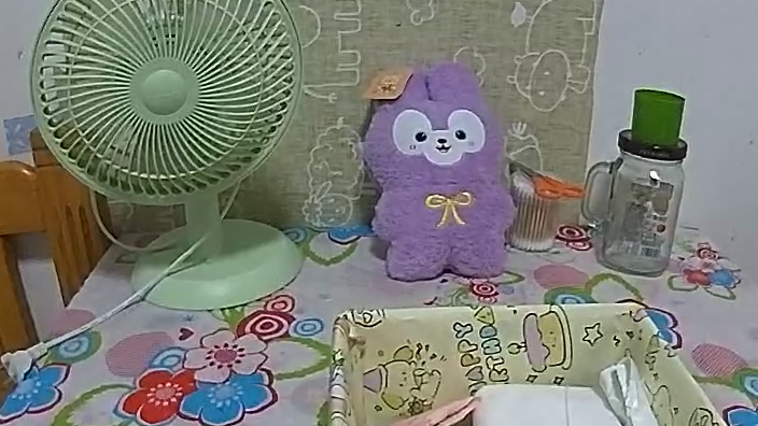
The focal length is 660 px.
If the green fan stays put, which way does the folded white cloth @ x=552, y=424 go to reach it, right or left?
Left.
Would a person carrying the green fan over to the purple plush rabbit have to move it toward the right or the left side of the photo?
Right.
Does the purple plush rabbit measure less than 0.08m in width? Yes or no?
No.
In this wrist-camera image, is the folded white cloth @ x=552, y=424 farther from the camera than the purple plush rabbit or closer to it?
Closer.
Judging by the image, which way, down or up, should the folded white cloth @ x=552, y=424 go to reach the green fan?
Up.
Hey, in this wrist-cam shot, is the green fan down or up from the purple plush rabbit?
Up.
